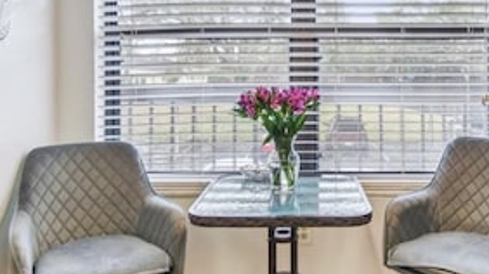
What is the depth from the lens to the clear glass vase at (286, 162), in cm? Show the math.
Edges: (282, 138), (287, 192)
Actual size parallel to the image plane ≈ 21.9 cm
Size in the image = √((287 - 282)² + (192 - 138)²) = 54 px
Focal length ≈ 540 px
Depth = focal length · actual size / size in the image = 540 · 21.9 / 54 = 219.0 cm
